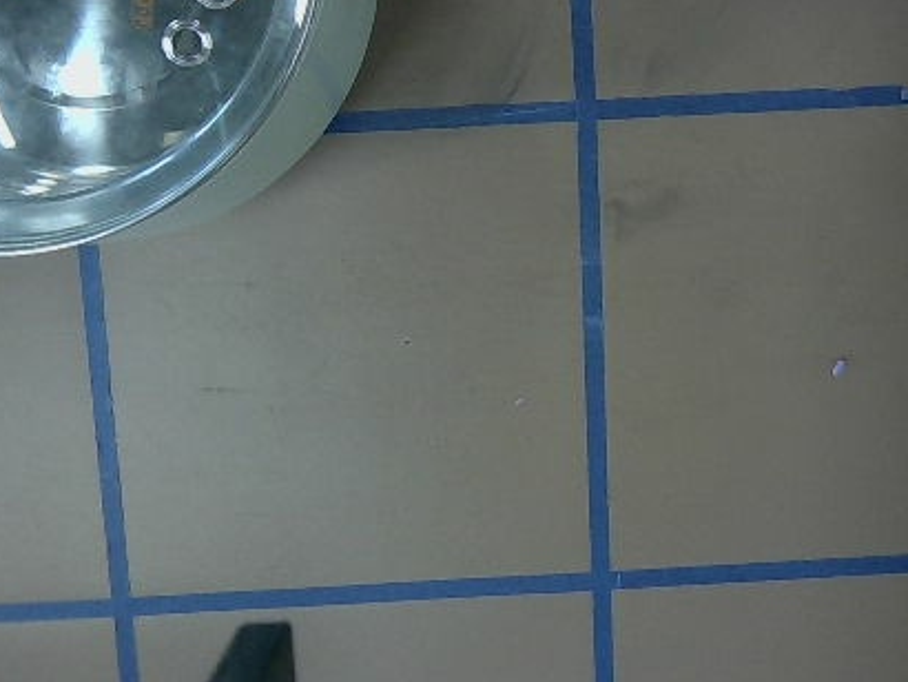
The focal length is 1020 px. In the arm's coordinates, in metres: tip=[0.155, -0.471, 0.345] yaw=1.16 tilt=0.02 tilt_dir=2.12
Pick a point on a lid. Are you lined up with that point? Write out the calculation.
Lid: at (54, 18)
Going straight down, the gripper lands at: (542, 324)
Error right in the image: about -0.188 m
Error up in the image: about 0.137 m
Image right, in the arm's axes = (cos(yaw), sin(yaw)) = (cos(1.16), sin(1.16)) = (0.399, 0.917)
Image up, in the arm's axes = (-sin(yaw), cos(yaw)) = (-0.917, 0.399)
Move = error right * image right + error up * image up = -0.188 * (0.399, 0.917) + 0.137 * (-0.917, 0.399) = (-0.201, -0.118) m
Target = tip + move = (0.155, -0.471) + (-0.201, -0.118) = (-0.046, -0.589) m
Distance to move = sqrt((-0.201)^2 + (-0.118)^2) = 0.233 m
Lined up (within 0.02 m)? 0.233 >= 0.02, so no
